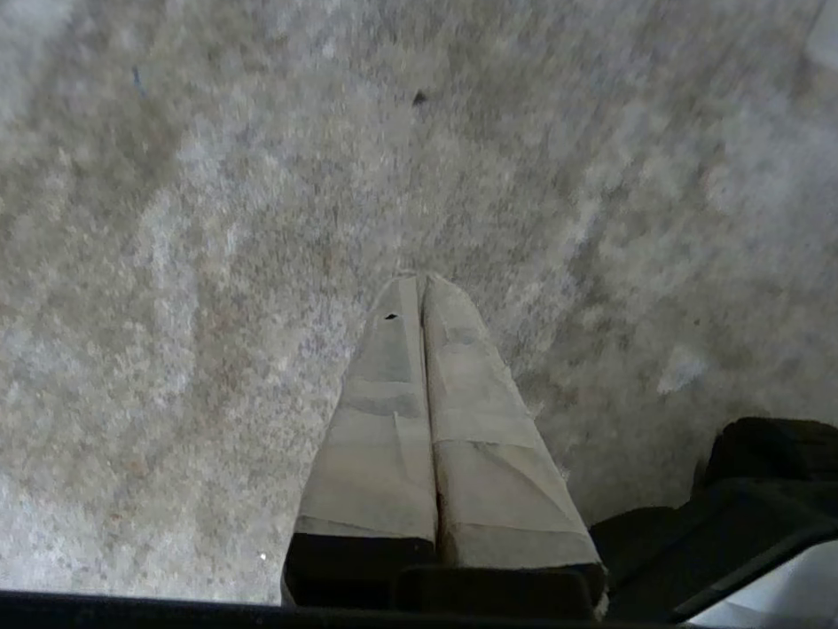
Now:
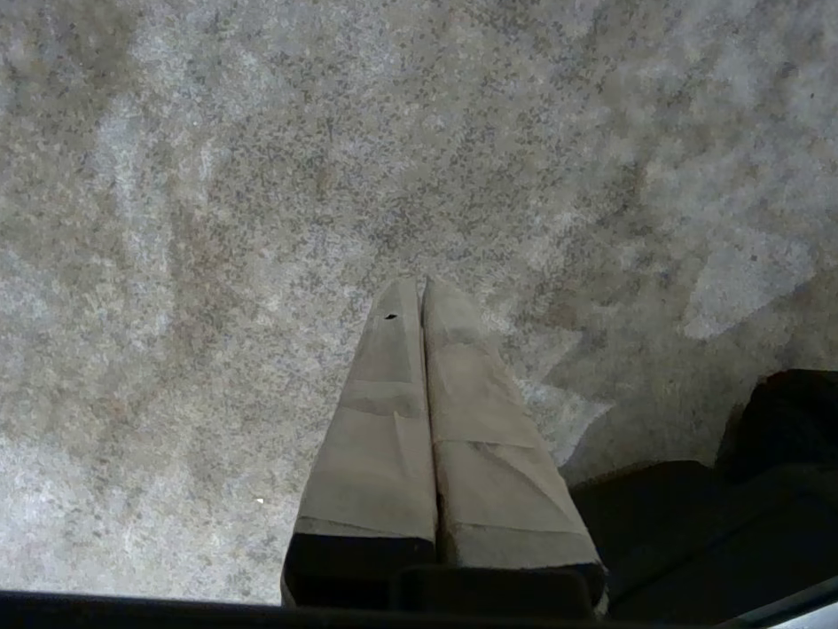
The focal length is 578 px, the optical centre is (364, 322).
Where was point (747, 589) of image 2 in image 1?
[699, 576]
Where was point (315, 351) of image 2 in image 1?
[318, 408]
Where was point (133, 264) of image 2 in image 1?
[161, 329]
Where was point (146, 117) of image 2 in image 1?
[183, 205]
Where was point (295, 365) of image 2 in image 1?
[300, 422]
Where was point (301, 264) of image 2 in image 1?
[308, 329]
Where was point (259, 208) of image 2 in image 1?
[273, 281]
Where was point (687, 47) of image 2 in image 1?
[620, 153]
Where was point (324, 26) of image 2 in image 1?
[332, 136]
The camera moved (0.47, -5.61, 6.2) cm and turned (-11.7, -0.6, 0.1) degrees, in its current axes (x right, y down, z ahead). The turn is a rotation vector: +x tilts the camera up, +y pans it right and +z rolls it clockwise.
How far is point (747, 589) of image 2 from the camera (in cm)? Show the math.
Same point in image 1: (699, 576)
Lens distortion: small
Corrected for the turn = (699, 576) rotated by (11.7, 0.6, -0.1) degrees = (686, 446)
Shift in y = 446 - 589 = -143 px
Pixels from centre = 446 - 322 = 124 px
Depth = (focal length * move down - pixels from centre * move ahead) / shift = (578 * (-5.61) - 124 * 6.2) / (-143) = (-3242.58 - 768.8) / (-143) = -4011.38 / (-143) = 28.1 cm
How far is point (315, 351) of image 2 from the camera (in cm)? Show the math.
Same point in image 1: (318, 408)
Lens distortion: small
Corrected for the turn = (318, 408) rotated by (11.7, 0.6, -0.1) degrees = (325, 289)
Shift in y = 289 - 351 = -62 px
Pixels from centre = 289 - 322 = -33 px
Depth = (focal length * move down - pixels from centre * move ahead) / shift = (578 * (-5.61) - (-33) * 6.2) / (-62) = (-3242.58 - (-204.6)) / (-62) = -3037.98 / (-62) = 49.0 cm
